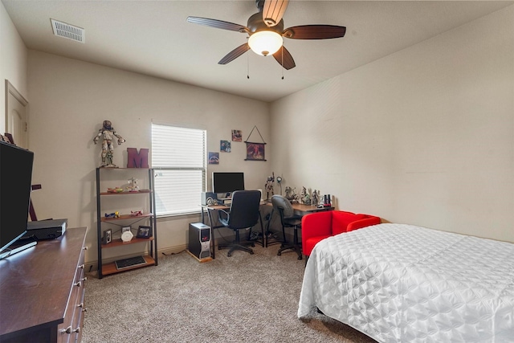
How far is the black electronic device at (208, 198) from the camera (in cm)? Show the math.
Edges: (201, 198), (217, 198)
Real size ≈ 26.3 cm
Apparent size = 217 - 201 = 16 px
Focal length ≈ 240 px
Depth = focal length * real size / apparent size = 240 * 26.3 / 16 = 394.5 cm
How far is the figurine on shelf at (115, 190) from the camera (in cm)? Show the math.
Edges: (106, 191), (123, 189)
Real size ≈ 21.6 cm
Apparent size = sqrt((123 - 106)^2 + (191 - 189)^2) = 17 px
Depth = focal length * real size / apparent size = 240 * 21.6 / 17 = 304.9 cm
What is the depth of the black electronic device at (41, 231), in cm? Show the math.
Edges: (23, 234), (66, 229)
Real size ≈ 30.3 cm
Apparent size = sqrt((66 - 23)^2 + (234 - 229)^2) = 43 px
Depth = focal length * real size / apparent size = 240 * 30.3 / 43 = 169.1 cm
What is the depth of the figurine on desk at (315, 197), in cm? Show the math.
Edges: (316, 189), (314, 205)
Real size ≈ 26.7 cm
Apparent size = sqrt((316 - 314)^2 + (205 - 189)^2) = 16 px
Depth = focal length * real size / apparent size = 240 * 26.7 / 16 = 400.5 cm
